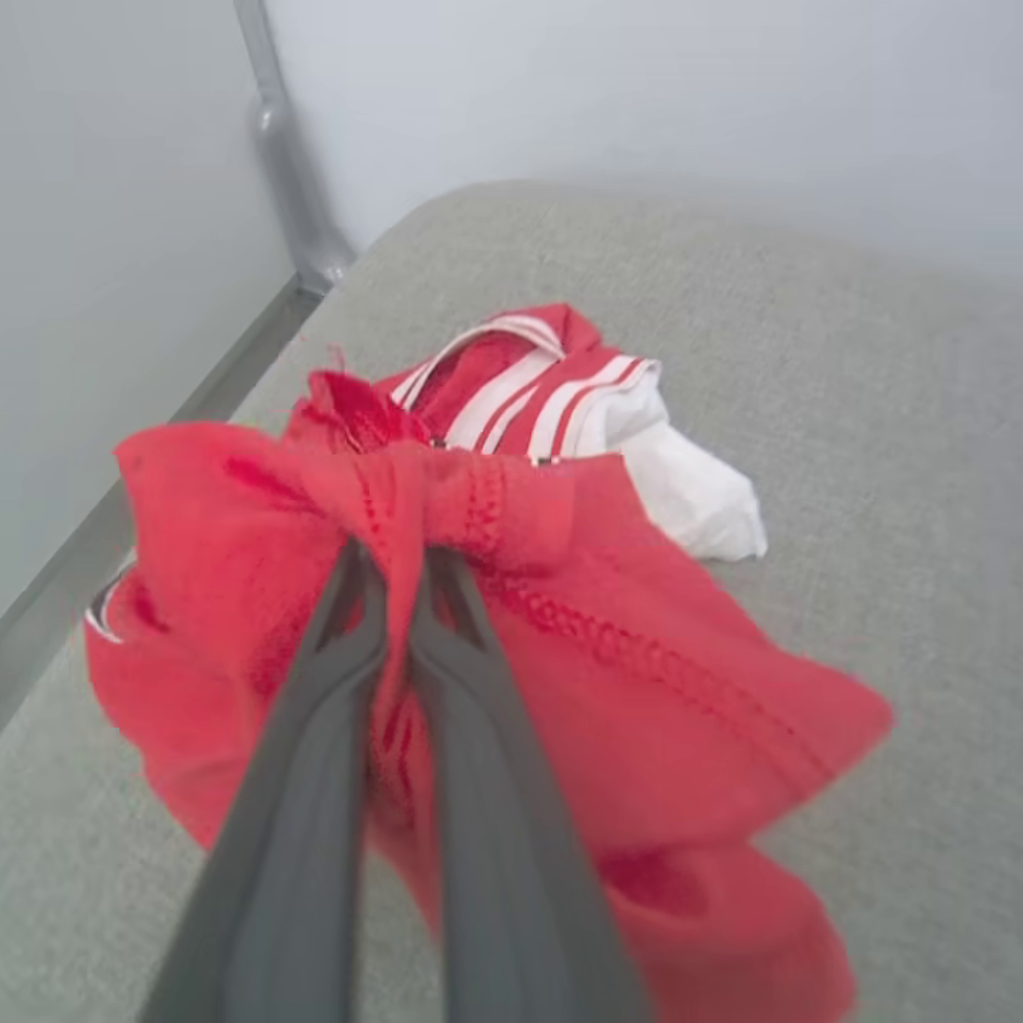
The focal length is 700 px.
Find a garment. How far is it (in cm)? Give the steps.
Pixel: (529, 392)
Endpoints: (444, 346), (752, 485)
Size in pixels = √((752 − 444)² + (485 − 346)²) = 338 px
Real size ≈ 13.0 cm
Depth = focal length × real size / size in pixels = 700 × 13.0 / 338 = 26.9 cm
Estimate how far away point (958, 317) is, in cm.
29.7
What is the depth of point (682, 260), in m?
0.330
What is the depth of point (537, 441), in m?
0.244
